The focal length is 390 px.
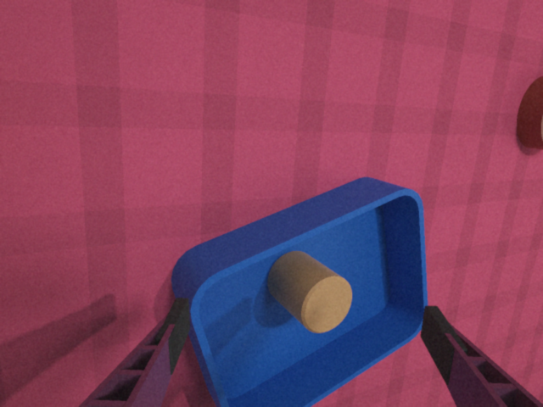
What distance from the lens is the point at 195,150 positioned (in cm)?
19.5

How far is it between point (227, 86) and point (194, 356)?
152mm

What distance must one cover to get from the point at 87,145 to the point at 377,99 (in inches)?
6.57

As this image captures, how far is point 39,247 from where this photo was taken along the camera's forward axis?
0.17 m

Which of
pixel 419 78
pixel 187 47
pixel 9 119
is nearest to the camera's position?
pixel 9 119

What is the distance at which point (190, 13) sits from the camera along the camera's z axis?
0.18 meters

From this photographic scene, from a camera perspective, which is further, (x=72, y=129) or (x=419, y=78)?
(x=419, y=78)

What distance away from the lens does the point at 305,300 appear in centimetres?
20.0

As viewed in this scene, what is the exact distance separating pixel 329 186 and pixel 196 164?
8.7cm

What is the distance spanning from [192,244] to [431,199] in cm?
18.3

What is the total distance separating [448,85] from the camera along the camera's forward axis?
0.880 ft

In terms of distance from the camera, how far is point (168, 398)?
0.741ft

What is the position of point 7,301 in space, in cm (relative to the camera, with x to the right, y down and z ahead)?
(-11.6, 4.3, 17.2)

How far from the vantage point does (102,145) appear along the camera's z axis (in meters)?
0.17

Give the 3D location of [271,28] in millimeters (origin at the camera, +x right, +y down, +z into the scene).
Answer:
(0, -88, 198)

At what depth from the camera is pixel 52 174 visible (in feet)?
0.55

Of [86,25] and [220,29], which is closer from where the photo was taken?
[86,25]
